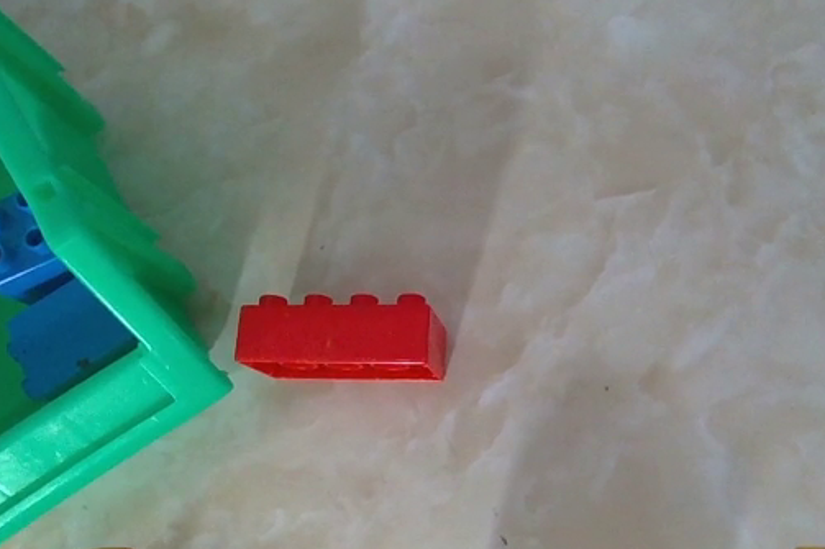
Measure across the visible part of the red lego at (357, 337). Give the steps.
Actual size ≈ 6.9 cm
Edges: (237, 337), (448, 337)
Apparent size = 448 - 237 = 211 px
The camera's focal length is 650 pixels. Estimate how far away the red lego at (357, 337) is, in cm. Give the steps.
Depth = focal length × actual size / apparent size = 650 × 6.9 / 211 = 21.3 cm
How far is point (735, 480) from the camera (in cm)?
20.7
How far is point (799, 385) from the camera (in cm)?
21.1
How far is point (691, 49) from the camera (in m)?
0.25
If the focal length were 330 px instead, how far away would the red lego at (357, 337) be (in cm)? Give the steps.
Depth = focal length × actual size / apparent size = 330 × 6.9 / 211 = 10.8 cm
